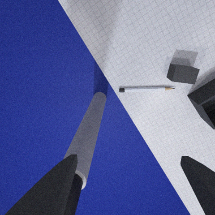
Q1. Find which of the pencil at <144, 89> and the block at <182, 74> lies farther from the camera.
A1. pencil

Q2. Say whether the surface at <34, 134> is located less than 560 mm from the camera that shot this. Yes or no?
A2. No

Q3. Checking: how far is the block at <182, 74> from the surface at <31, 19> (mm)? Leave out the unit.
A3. 969

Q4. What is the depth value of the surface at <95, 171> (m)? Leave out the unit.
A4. 1.343

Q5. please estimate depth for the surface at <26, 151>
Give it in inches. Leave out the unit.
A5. 51.5

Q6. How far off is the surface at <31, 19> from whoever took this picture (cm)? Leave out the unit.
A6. 91.5

